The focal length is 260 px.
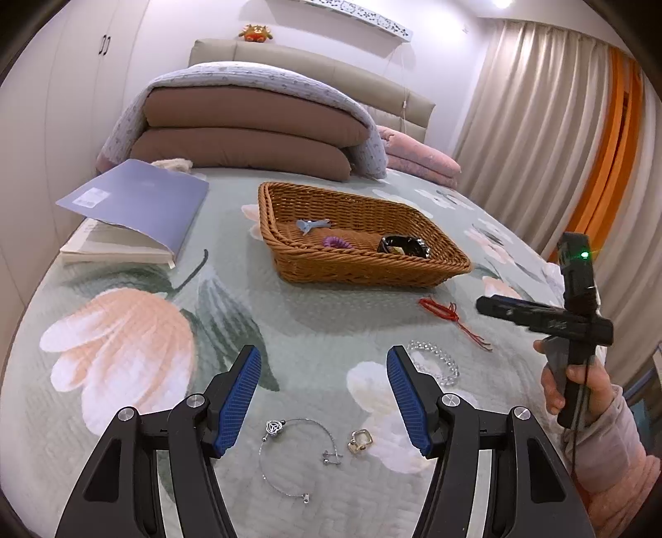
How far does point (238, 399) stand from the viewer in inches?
3.33

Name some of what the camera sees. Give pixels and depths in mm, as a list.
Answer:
- bed [137,270]: 234 mm

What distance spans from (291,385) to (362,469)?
8.9cm

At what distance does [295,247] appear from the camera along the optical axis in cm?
23.4

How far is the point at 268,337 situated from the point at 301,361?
3.7 cm

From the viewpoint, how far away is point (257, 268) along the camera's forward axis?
0.975 feet

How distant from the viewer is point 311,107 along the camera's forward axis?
580 mm

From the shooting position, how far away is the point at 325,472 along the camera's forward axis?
0.467 ft

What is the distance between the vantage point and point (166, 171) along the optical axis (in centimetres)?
38.0

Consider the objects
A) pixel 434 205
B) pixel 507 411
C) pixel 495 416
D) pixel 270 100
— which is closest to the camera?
pixel 495 416

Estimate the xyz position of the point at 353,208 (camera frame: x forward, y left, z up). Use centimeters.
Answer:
(41.5, -4.6, 12.5)

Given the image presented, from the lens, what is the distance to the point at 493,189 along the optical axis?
1.716m

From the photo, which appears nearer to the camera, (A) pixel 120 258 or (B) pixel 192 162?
(A) pixel 120 258

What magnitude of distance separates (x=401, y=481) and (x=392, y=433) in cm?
4.3

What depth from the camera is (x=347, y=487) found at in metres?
0.135

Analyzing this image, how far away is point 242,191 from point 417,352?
16.96 inches

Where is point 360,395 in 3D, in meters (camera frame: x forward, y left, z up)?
(0.201, -0.029, -0.095)

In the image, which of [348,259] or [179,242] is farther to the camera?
[179,242]
